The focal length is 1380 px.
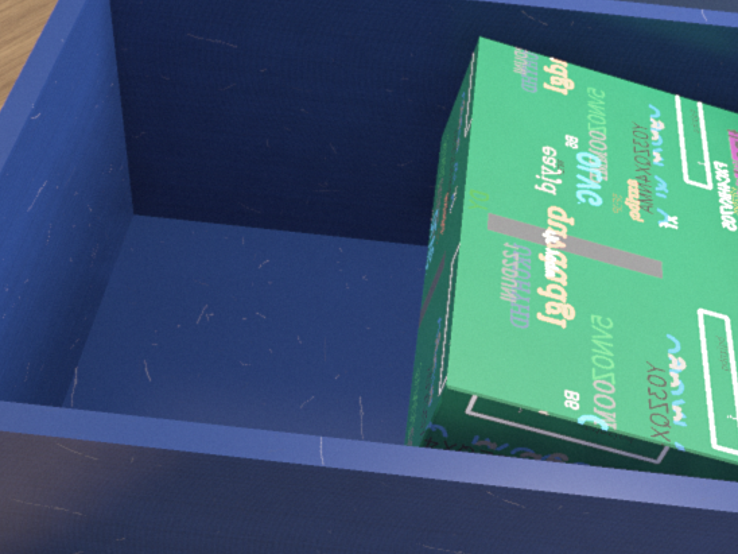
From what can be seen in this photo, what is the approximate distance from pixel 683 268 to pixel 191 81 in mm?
290

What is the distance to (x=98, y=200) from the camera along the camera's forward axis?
28.11 inches

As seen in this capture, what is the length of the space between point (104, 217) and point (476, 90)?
226mm

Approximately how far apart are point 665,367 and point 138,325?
1.044 ft

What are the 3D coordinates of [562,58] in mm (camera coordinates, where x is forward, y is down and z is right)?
(680, -109, 96)

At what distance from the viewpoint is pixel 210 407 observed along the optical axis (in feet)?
2.273

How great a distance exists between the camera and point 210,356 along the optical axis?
717 millimetres

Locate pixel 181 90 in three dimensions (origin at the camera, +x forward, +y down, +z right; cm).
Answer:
(72.4, -9.7, -9.8)

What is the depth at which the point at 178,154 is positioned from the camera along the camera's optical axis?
29.74 inches

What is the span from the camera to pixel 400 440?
68.2 cm

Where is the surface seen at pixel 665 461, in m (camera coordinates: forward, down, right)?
(0.491, 0.066, 0.106)

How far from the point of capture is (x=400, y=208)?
763 mm

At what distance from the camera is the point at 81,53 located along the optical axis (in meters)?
0.653

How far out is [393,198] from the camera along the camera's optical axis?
2.489ft

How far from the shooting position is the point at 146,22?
69.6cm
